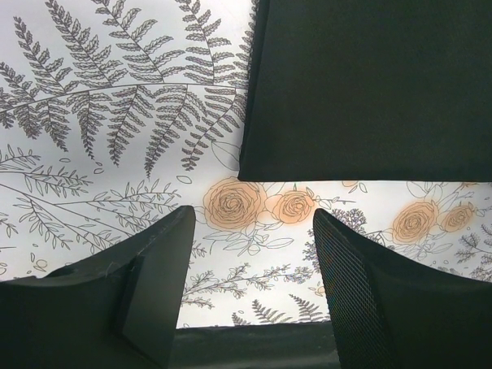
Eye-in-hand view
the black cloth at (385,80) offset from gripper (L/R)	7.8 cm right
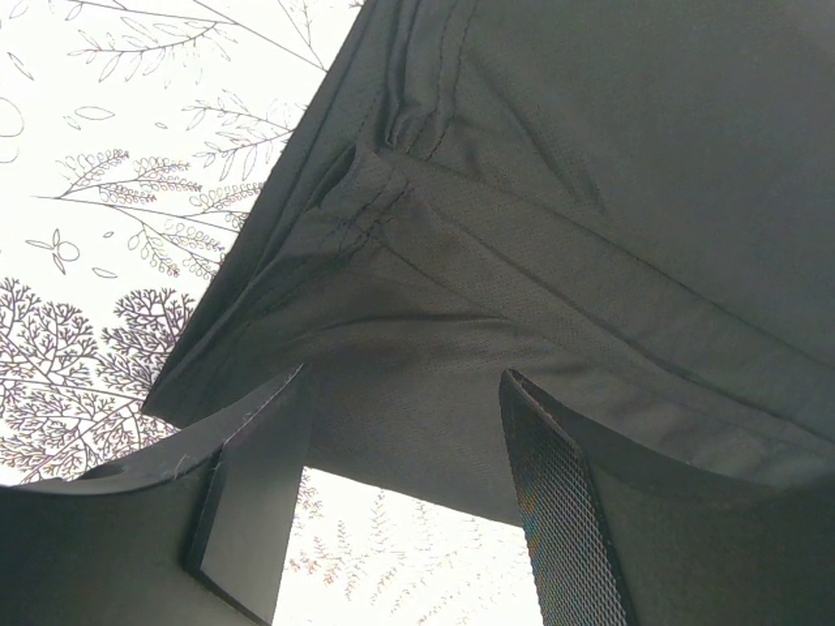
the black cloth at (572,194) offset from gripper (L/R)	5.8 cm right
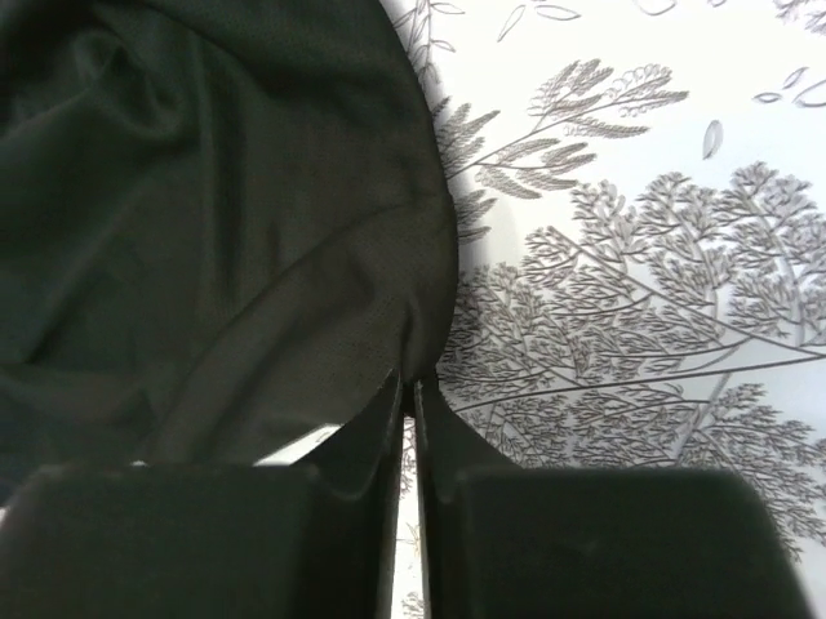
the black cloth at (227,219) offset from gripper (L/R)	6.0 cm left
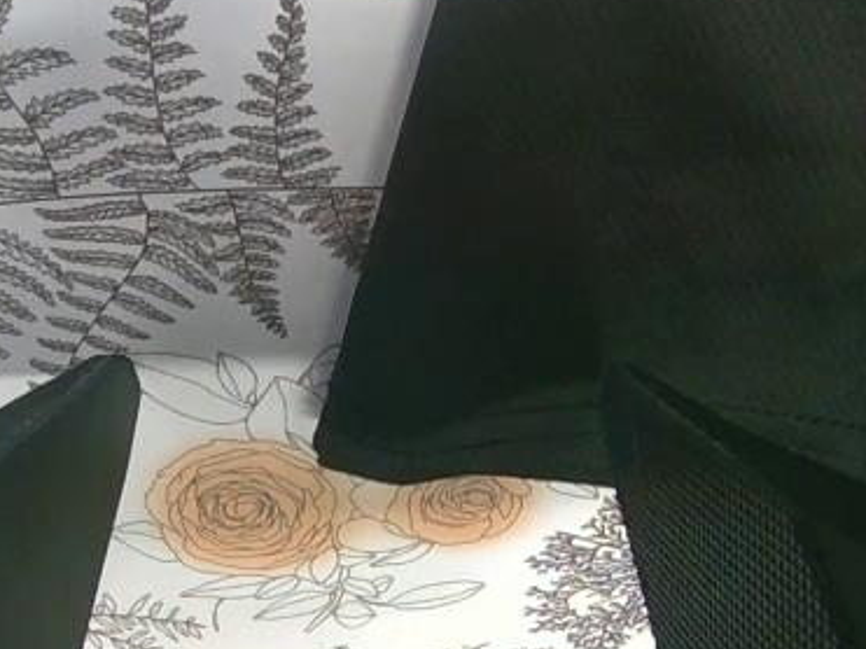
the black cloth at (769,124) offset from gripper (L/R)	5.9 cm right
